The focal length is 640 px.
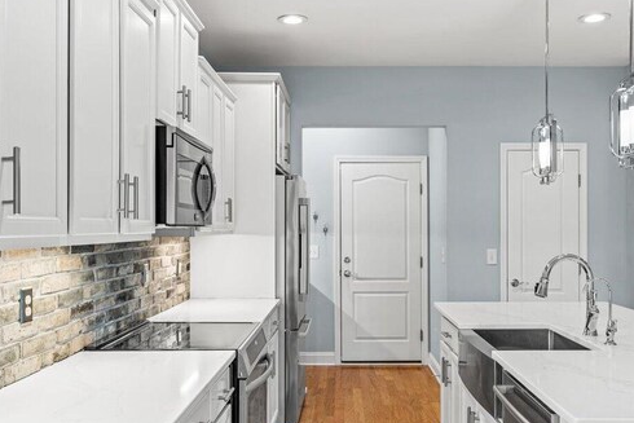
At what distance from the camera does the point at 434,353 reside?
5.91 metres

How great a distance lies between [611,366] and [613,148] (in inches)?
31.5

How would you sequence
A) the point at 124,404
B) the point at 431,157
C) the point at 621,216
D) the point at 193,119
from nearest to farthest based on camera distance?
the point at 124,404 → the point at 193,119 → the point at 621,216 → the point at 431,157

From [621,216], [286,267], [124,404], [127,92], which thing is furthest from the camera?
[621,216]

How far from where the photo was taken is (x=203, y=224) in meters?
2.91

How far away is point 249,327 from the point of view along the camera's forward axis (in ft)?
10.1

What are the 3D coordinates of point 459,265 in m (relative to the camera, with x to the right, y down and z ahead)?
(1.13, 0.43, 5.02)

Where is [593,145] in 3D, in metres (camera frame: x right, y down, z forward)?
(2.20, -0.52, 5.03)

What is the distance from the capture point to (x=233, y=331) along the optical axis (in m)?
2.95

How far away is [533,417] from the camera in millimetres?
1940

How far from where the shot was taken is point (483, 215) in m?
5.03

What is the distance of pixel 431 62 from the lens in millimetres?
4922

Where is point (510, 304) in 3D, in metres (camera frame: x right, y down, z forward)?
(1.16, 0.56, 3.80)

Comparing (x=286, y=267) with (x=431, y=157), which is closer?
(x=286, y=267)

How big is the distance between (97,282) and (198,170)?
64 centimetres

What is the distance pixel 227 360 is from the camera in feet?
7.79

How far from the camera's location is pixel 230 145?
4.01 meters

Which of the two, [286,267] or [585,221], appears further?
[585,221]

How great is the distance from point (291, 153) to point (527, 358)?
3.10 meters

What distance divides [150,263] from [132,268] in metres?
0.29

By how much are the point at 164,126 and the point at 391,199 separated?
395 cm

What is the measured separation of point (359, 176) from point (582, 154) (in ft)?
6.86

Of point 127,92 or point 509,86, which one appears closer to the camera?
point 127,92
